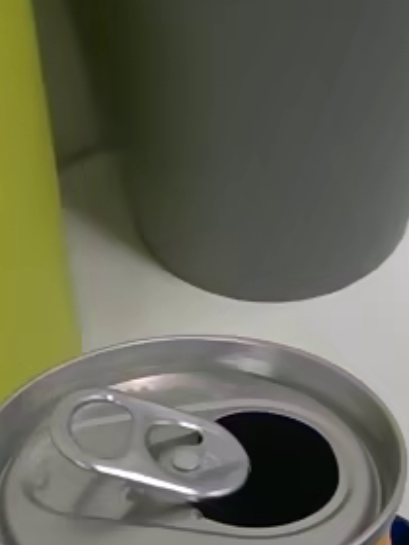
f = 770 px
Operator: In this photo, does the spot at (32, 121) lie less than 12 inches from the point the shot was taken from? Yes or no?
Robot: yes
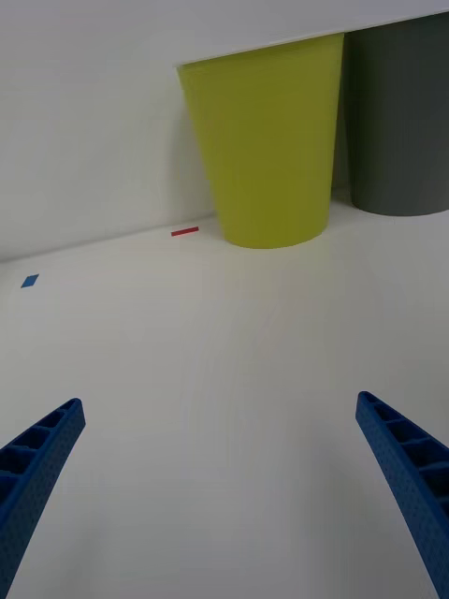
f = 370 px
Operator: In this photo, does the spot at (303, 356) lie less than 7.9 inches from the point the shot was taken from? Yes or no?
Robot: no
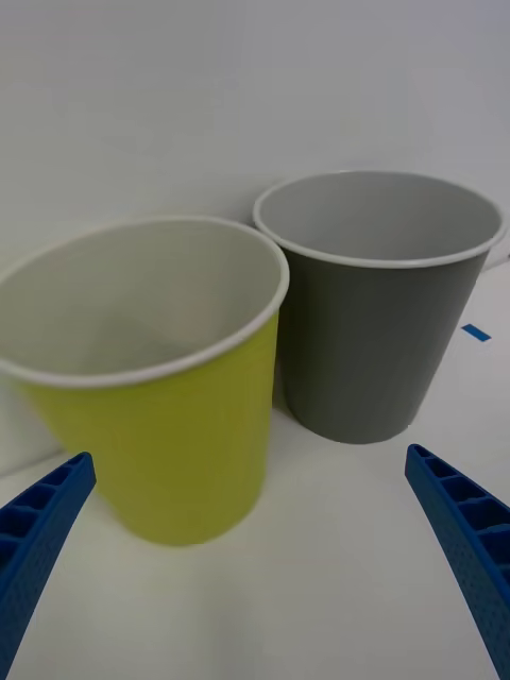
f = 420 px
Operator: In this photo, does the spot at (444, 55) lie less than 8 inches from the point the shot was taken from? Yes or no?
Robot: no
